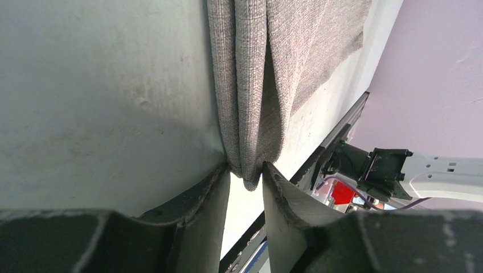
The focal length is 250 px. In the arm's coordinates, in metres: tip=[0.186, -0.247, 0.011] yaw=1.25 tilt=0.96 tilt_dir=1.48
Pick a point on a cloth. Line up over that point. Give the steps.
Cloth: pixel (284, 41)
Spot straight below the gripper: (240, 166)
Error right in the image ≈ 0.023 m
Error up in the image ≈ 0.071 m
Image right, in the arm's axes = (cos(yaw), sin(yaw)) = (cos(1.25), sin(1.25)) = (0.315, 0.949)
Image up, in the arm's axes = (-sin(yaw), cos(yaw)) = (-0.949, 0.315)
Move = error right × image right + error up × image up = 0.023 × (0.315, 0.949) + 0.071 × (-0.949, 0.315) = (-0.060, 0.044) m
Target = tip + move = (0.186, -0.247) + (-0.060, 0.044) = (0.126, -0.203) m
Length of the move = √((-0.060)² + 0.044²) = 0.074 m
Lined up before moving (within 0.02 m)? 0.074 ≥ 0.02, so no
